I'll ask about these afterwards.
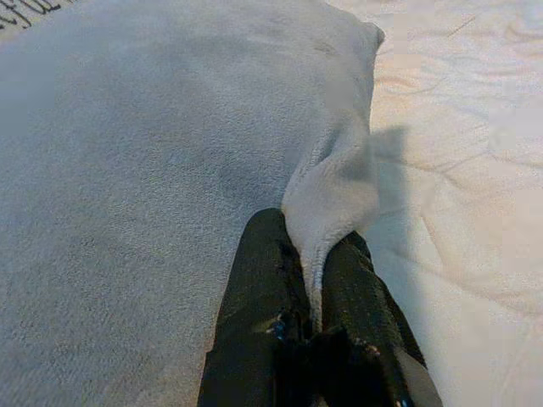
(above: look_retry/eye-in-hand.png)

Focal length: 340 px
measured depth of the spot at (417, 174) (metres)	0.29
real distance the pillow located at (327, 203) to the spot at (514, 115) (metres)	0.30
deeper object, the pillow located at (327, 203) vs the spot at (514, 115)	spot at (514, 115)
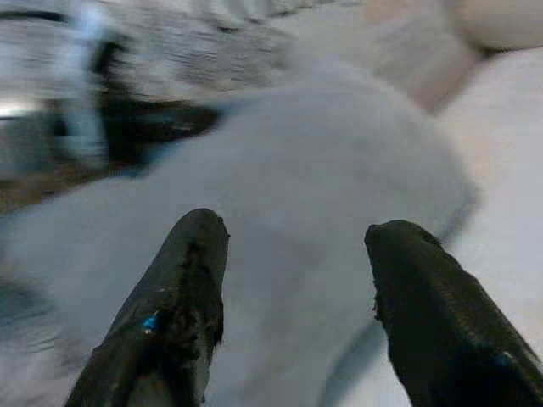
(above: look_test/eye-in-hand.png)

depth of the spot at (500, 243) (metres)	0.33
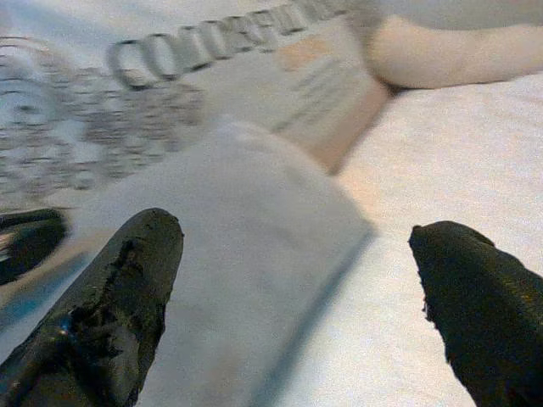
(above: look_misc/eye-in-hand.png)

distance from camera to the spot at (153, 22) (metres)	0.44
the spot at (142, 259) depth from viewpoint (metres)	0.08
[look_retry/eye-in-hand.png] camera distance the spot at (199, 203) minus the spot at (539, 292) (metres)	-0.09
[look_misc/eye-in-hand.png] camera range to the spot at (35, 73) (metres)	0.33
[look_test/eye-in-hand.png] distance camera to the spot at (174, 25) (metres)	0.37
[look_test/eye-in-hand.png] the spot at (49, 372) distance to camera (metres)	0.24
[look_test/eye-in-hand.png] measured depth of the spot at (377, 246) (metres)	0.09
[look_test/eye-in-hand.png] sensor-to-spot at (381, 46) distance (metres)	0.58
